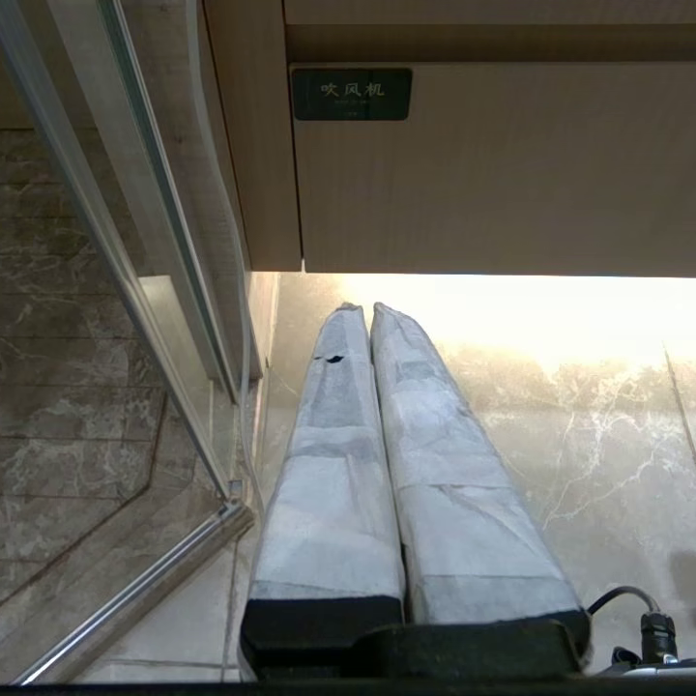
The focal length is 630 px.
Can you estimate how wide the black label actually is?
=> 1.6 in
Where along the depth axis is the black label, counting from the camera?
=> 20.0 in
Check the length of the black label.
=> 3.7 in
